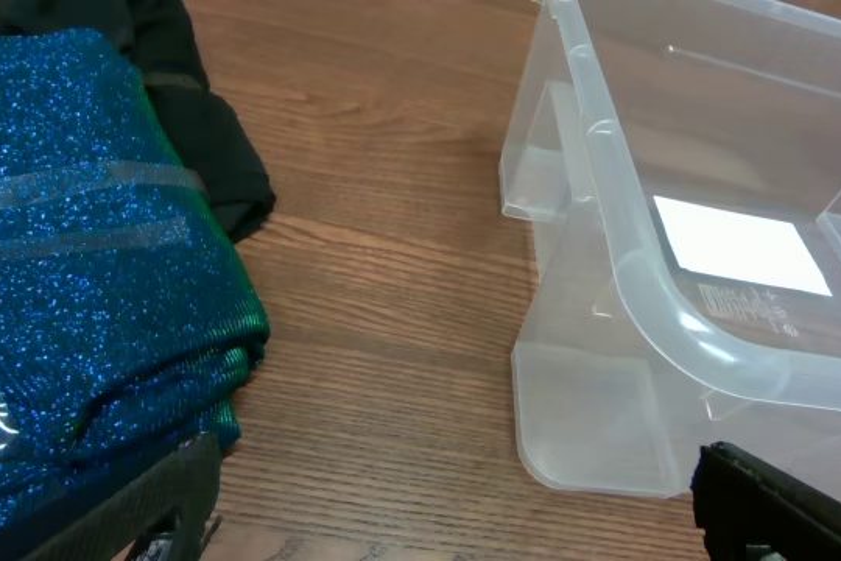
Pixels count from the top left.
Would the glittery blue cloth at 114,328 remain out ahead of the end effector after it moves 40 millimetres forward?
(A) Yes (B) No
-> A
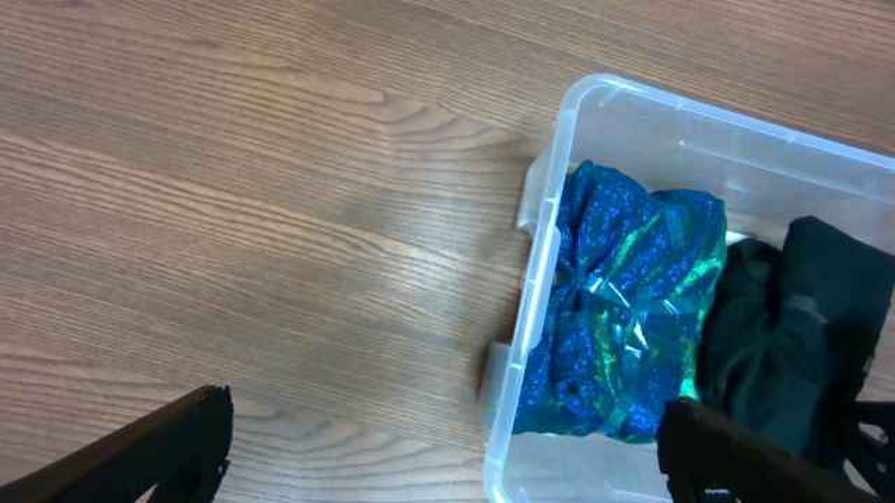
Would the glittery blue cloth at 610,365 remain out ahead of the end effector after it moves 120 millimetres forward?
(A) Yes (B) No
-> A
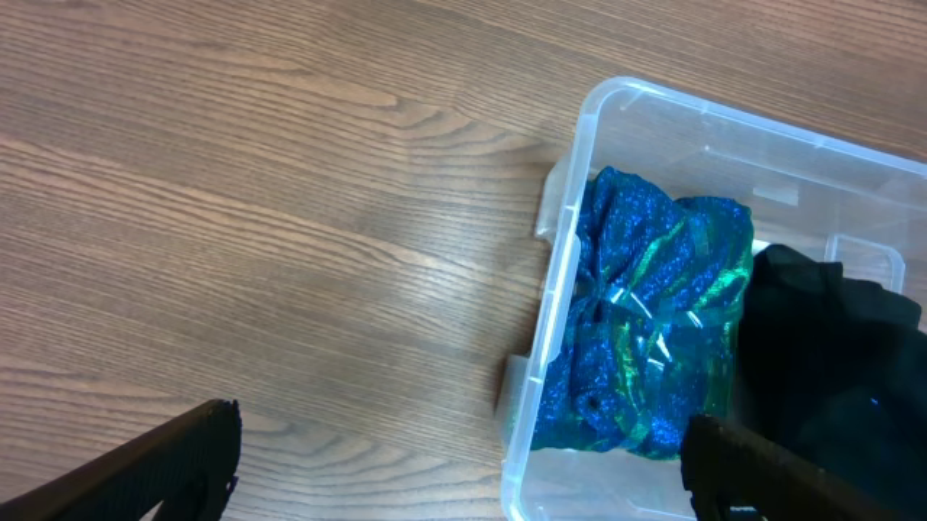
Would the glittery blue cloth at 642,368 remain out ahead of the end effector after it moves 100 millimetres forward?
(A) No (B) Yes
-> B
